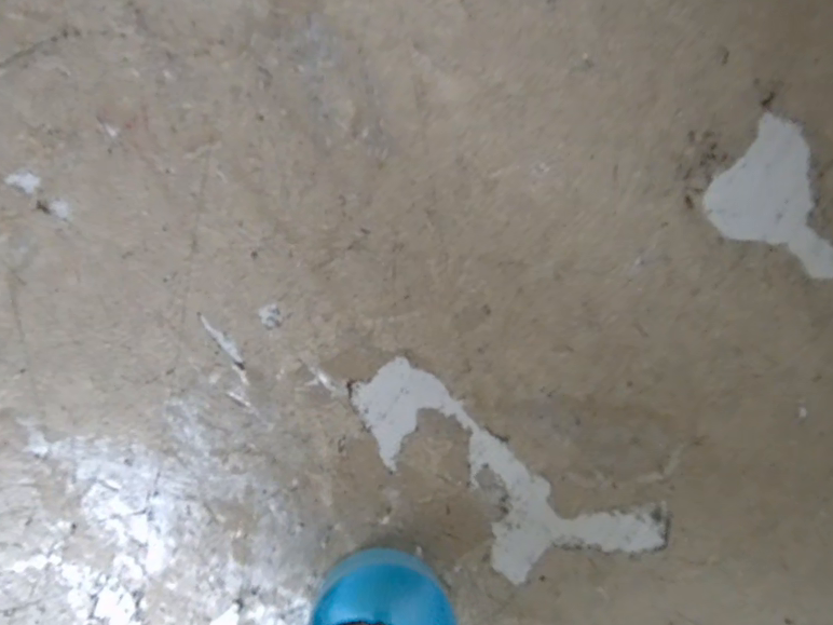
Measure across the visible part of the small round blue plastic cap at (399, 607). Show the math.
Real span ≈ 2.4 cm
Edge pixels: (322, 584), (456, 624)
Span in pixels = √((456 - 322)² + (624 - 584)²) = 140 px
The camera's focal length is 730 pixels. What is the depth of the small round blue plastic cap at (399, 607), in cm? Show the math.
Distance from the camera = focal length × real span / span in pixels = 730 × 2.4 / 140 = 12.5 cm
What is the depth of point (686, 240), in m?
0.128
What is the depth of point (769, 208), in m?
0.127
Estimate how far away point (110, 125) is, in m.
0.122
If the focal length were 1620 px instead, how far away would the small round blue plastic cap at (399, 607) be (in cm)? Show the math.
Distance from the camera = focal length × real span / span in pixels = 1620 × 2.4 / 140 = 27.8 cm
